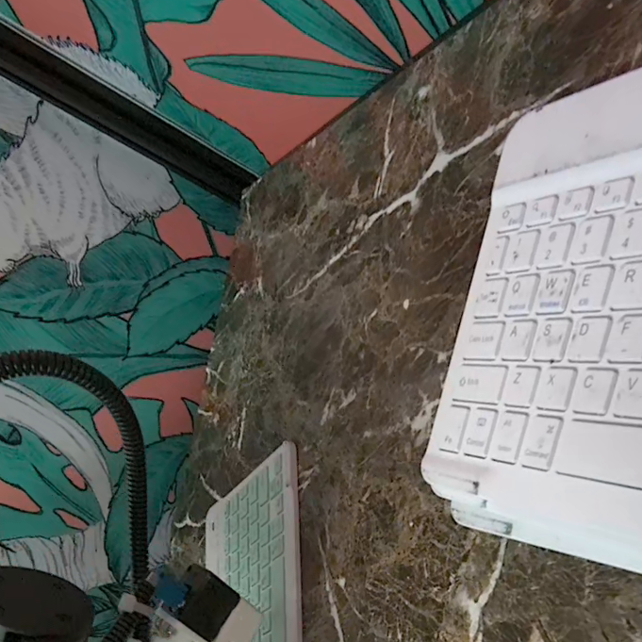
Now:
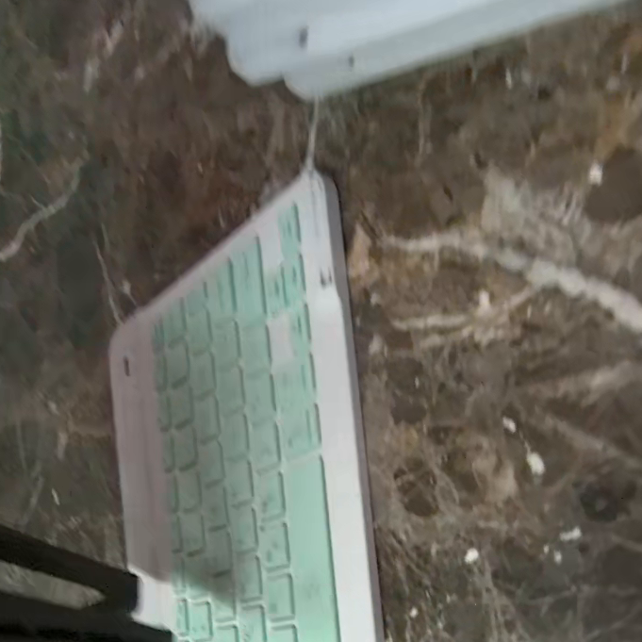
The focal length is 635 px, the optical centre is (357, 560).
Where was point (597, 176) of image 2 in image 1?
out of view
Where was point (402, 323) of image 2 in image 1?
out of view
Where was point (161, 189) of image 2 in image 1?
[377, 524]
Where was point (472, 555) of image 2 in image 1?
out of view
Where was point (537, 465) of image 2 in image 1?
out of view
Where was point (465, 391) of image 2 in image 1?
out of view
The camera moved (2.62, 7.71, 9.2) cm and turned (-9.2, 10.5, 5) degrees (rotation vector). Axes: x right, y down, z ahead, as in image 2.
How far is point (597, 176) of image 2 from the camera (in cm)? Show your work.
Match in image 1: out of view, so can't triangulate
Depth by eye ≈ 15.1 cm
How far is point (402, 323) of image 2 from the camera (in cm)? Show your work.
Match in image 1: out of view, so can't triangulate
Depth by eye ≈ 19.2 cm
